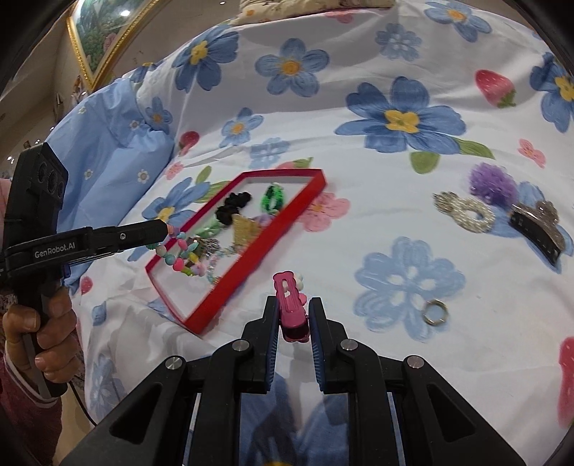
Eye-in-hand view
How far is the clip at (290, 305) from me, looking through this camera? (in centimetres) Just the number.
12.3
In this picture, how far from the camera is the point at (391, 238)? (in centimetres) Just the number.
22.7
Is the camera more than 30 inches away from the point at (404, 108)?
no
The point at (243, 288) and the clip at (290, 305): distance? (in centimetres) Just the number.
13.9
